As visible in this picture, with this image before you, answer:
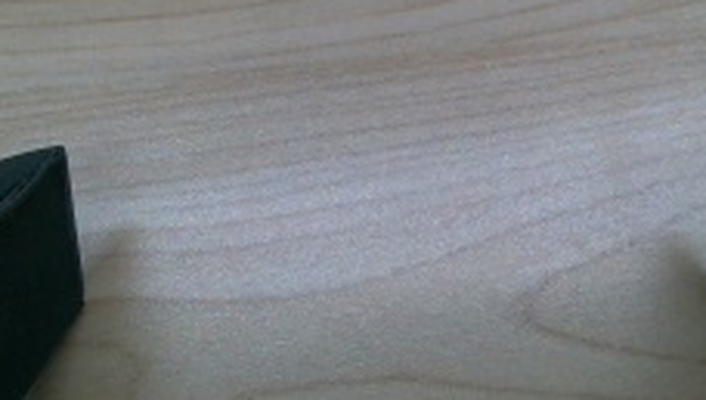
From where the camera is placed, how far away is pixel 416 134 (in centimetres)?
10.7

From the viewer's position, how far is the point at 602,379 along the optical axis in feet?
0.311

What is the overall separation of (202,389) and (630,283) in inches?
2.46

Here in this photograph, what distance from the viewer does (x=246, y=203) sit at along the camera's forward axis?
0.103 metres

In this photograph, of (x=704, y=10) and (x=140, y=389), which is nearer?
(x=140, y=389)

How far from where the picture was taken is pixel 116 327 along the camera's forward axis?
0.318ft

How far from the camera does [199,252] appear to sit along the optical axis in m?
0.101

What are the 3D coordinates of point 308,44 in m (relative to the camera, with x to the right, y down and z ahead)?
(-0.008, -0.026, 0.113)

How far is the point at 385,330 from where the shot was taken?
0.097 meters

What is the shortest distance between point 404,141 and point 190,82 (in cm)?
3.7

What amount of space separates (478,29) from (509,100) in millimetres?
14

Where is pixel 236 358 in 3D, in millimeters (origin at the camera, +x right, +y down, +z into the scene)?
(-16, 22, 96)

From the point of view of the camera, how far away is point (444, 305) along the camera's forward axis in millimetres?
98

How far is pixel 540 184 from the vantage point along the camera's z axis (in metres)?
0.104

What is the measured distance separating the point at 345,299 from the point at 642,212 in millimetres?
47

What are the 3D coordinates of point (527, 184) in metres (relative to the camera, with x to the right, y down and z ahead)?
(0.027, -0.003, 0.104)

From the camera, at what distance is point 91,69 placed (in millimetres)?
111

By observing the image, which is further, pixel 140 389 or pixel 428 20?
pixel 428 20

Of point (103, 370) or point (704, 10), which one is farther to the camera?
point (704, 10)

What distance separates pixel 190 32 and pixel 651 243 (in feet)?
0.268

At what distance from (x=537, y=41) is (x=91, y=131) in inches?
2.98
